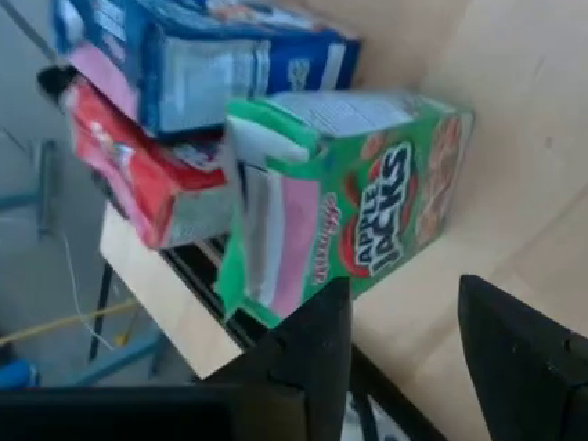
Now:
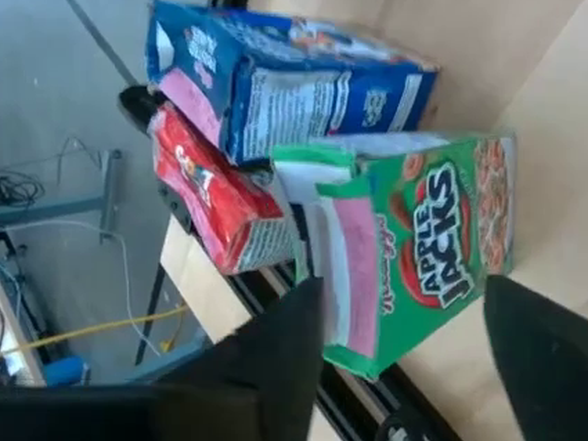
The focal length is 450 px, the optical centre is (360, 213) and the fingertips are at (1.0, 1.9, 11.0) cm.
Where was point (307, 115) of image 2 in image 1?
[227, 85]
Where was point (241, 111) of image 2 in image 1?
[155, 82]
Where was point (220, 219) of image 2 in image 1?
[144, 195]
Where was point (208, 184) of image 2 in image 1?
[128, 160]
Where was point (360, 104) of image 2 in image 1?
[283, 74]
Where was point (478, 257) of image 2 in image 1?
[413, 229]
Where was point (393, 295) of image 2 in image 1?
[328, 266]
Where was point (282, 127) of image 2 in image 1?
[202, 98]
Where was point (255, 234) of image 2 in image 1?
[181, 208]
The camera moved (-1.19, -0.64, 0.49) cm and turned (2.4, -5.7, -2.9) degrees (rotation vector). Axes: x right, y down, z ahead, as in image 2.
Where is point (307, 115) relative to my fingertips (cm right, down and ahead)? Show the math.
Match in image 1: (227, 85)
Lens distortion: small
Without the rotation = (227, 85) rotated by (-2.4, 5.7, 2.9) degrees = (281, 103)
Parallax in x = 281 - 307 = -26 px
Pixels from centre = 281 - 360 = -79 px
Depth = (focal length × move right - pixels from centre × move ahead) / parallax = (450 × (-1.19) - (-79) × 0.49) / (-26) = (-535.5 - (-38.71)) / (-26) = -496.79 / (-26) = 19.1 cm
Right of the camera = (x - centre x) × depth / focal length = (307 - 360) × 19.1 / 450 = -2.2 cm
Down from the camera = (y - centre y) × depth / focal length = (115 - 213) × 19.1 / 450 = -4.2 cm
From the fingertips = (right, down, depth) - fingertips = (-2.2, -4.2, 19.1) - (1.0, 1.9, 11.0) = (-3.2, -6.1, 8.1) cm
Would the fingertips close on that exact spot? no
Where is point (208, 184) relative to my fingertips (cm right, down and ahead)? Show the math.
Match in image 1: (128, 160)
Lens distortion: small
Without the rotation = (128, 160) rotated by (-2.4, 5.7, 2.9) degrees = (185, 171)
Parallax in x = 185 - 208 = -23 px
Pixels from centre = 185 - 360 = -175 px
Depth = (focal length × move right - pixels from centre × move ahead) / parallax = (450 × (-1.19) - (-175) × 0.49) / (-23) = (-535.5 - (-85.75)) / (-23) = -449.75 / (-23) = 19.6 cm
Right of the camera = (x - centre x) × depth / focal length = (208 - 360) × 19.6 / 450 = -6.6 cm
Down from the camera = (y - centre y) × depth / focal length = (184 - 213) × 19.6 / 450 = -1.3 cm
From the fingertips = (right, down, depth) - fingertips = (-6.6, -1.3, 19.6) - (1.0, 1.9, 11.0) = (-7.6, -3.2, 8.6) cm
Would the fingertips close on that exact spot? no
